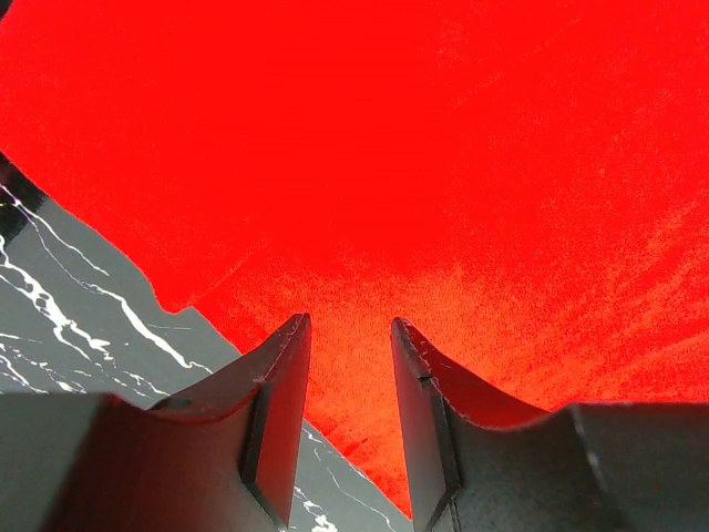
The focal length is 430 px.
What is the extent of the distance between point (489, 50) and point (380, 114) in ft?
0.122

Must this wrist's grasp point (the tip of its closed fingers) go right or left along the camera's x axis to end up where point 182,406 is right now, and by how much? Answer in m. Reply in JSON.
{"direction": "left", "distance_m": 0.026}

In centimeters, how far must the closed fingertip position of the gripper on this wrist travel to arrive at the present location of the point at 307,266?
4.1

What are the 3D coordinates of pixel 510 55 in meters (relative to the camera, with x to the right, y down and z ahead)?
(0.045, -0.063, 0.125)

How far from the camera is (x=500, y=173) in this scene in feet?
0.476

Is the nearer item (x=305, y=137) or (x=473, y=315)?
(x=305, y=137)

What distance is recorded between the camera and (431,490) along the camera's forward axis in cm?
7.9

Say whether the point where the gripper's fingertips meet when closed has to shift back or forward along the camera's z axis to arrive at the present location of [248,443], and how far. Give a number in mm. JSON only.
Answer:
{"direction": "back", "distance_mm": 82}

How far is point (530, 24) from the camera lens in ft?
0.395

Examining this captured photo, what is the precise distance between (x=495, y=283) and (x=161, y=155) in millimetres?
136

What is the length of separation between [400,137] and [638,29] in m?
0.071

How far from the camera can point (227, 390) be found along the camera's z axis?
0.264 feet

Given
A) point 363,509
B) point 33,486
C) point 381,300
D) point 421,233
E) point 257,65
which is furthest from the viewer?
point 363,509

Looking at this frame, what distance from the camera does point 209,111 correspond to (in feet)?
0.485

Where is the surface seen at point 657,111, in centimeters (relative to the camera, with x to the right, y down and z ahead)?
(8.9, -4.7, 12.6)

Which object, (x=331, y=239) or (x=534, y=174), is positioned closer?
(x=534, y=174)

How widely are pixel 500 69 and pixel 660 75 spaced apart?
0.044 meters

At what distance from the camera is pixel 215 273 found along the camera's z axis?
186mm

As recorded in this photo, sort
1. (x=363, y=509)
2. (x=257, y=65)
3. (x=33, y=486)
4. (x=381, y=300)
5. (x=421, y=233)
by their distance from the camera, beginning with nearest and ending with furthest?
(x=33, y=486) → (x=257, y=65) → (x=421, y=233) → (x=381, y=300) → (x=363, y=509)

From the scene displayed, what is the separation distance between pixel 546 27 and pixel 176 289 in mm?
168

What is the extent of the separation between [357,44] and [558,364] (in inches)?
5.85

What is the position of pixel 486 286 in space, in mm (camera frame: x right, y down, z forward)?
(51, 6, 170)

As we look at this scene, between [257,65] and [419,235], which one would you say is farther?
[419,235]

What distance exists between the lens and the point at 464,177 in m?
0.148

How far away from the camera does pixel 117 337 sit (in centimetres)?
22.9

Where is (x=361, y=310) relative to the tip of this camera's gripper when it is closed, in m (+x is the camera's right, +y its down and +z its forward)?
(0.004, -0.002, 0.038)

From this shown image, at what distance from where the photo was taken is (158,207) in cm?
17.1
